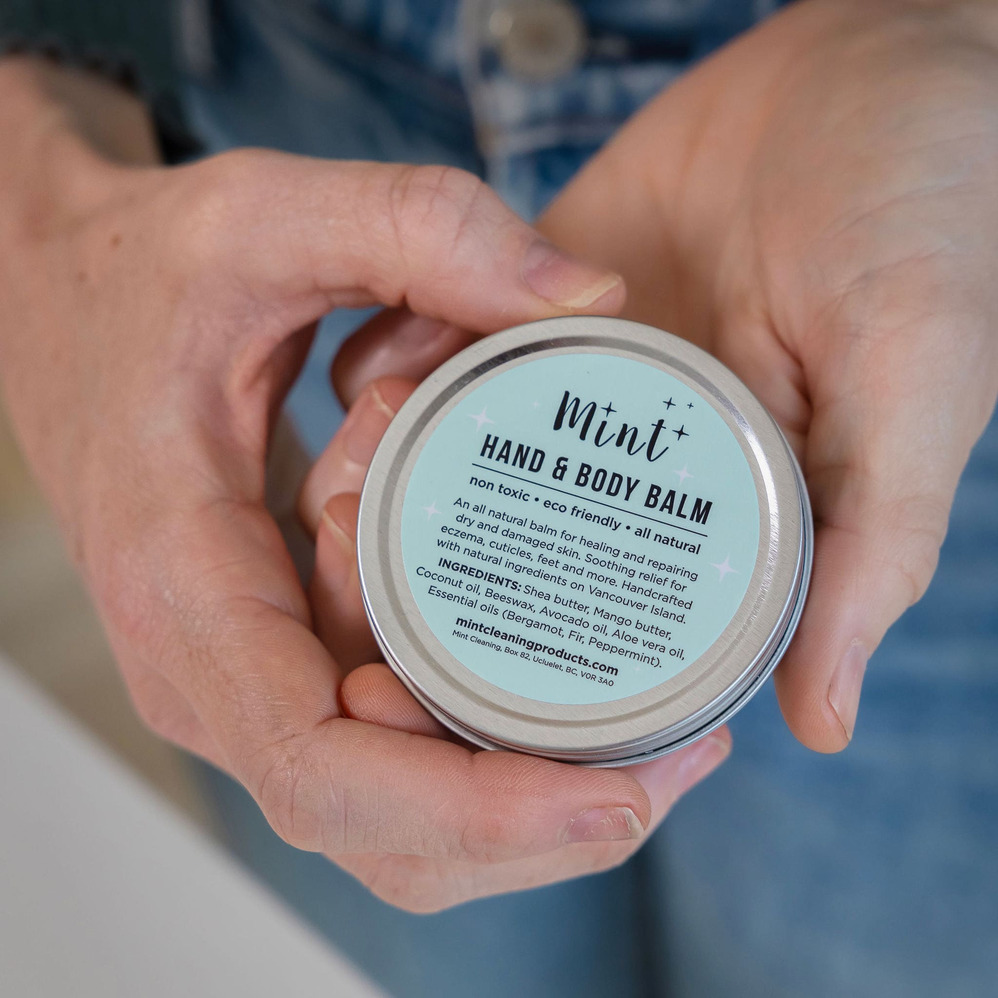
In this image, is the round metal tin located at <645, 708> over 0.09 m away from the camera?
yes
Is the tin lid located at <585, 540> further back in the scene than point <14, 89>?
no
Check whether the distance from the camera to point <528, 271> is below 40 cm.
yes
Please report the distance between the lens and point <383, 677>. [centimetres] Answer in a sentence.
In camera coordinates, point <383, 677> has a depth of 21.3 cm.
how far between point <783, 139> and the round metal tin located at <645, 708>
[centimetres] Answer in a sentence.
Measured in 3D, the distance from point <783, 139> to the round metal tin located at <645, 708> is 11.2 cm.
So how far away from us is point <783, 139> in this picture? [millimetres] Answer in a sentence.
The range from the camera to point <783, 139> is 255 mm.
